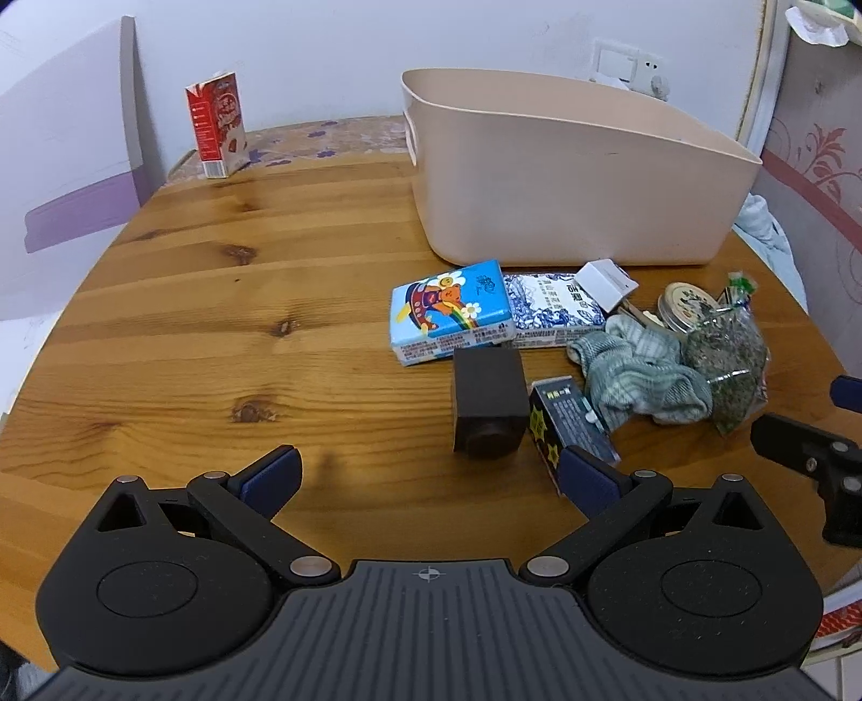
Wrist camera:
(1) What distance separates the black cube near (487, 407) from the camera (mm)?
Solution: Looks like 168 mm.
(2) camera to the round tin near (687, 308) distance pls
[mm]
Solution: It's about 234 mm away.
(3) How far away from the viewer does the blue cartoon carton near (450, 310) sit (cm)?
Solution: About 21 cm from the camera.
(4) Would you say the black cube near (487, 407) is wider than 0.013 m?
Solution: yes
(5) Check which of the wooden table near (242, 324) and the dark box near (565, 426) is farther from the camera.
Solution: The wooden table, I'd say.
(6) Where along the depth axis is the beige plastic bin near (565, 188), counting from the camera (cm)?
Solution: The depth is 22 cm.
